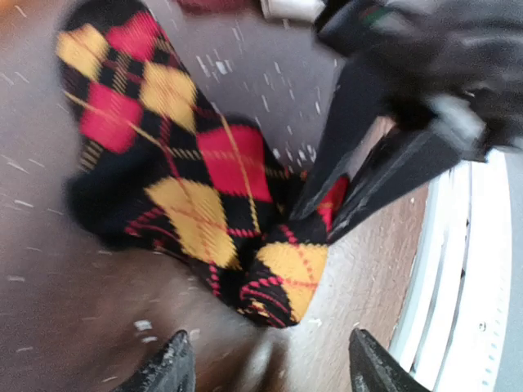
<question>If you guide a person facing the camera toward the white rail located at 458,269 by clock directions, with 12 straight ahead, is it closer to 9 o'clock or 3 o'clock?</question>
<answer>9 o'clock</answer>
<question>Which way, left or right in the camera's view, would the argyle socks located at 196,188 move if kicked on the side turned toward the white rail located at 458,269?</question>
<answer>left</answer>
